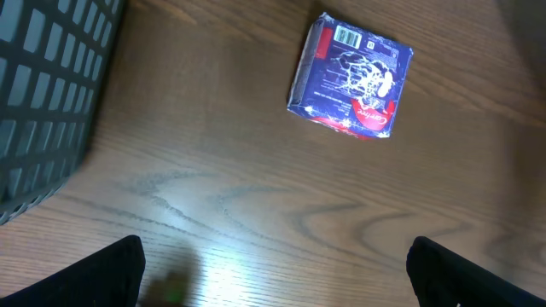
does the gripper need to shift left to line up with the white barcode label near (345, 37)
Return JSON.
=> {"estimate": false}
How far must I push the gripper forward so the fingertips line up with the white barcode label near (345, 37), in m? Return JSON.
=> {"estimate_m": 0.284}
